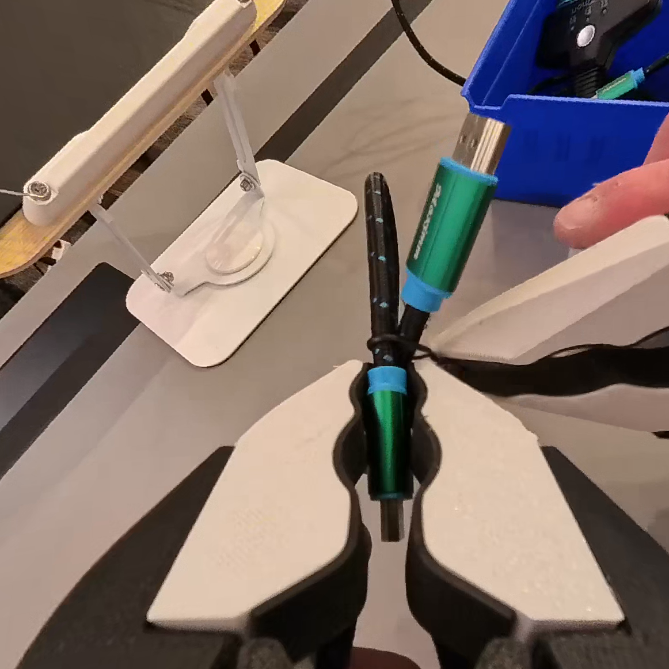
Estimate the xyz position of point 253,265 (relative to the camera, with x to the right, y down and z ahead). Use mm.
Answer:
(-73, -61, 477)

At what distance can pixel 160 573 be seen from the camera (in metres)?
0.068

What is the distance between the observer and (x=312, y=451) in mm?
91

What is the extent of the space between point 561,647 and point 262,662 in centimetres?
3.8

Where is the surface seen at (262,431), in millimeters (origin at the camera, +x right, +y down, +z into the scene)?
(-14, 21, 98)

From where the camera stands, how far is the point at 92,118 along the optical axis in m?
0.334

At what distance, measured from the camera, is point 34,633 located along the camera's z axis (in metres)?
0.356

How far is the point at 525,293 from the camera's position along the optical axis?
11.4 cm

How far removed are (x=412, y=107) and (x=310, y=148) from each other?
11.9cm

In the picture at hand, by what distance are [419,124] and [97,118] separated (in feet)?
1.012

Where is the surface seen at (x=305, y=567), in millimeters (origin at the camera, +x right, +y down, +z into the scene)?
(-4, 35, 66)

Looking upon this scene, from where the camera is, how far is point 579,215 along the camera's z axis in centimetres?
12.8

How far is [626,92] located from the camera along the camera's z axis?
0.378m

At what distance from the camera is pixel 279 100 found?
0.625 m

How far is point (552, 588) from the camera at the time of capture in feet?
0.191
